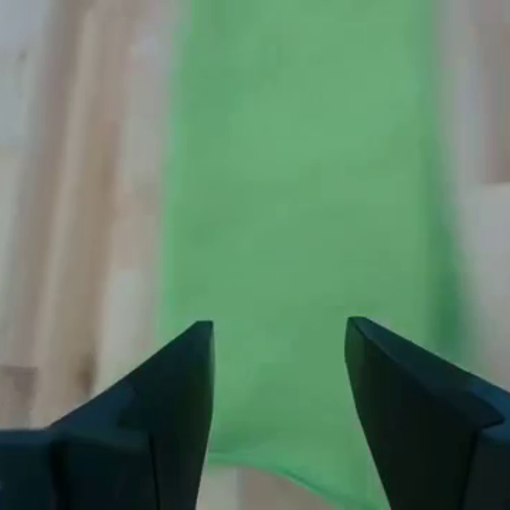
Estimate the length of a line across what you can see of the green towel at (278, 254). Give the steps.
Physical size ~ 15.5 cm
Opposite edges: (162, 254), (452, 254)
Size in pixels = 452 - 162 = 290 px
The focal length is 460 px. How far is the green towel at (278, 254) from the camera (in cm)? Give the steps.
Depth = focal length * physical size / size in pixels = 460 * 15.5 / 290 = 24.6 cm
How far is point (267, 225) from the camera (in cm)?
25.0
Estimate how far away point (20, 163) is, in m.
0.33
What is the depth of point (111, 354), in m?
0.27
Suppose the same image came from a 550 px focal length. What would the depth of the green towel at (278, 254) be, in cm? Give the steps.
Depth = focal length * physical size / size in pixels = 550 * 15.5 / 290 = 29.4 cm
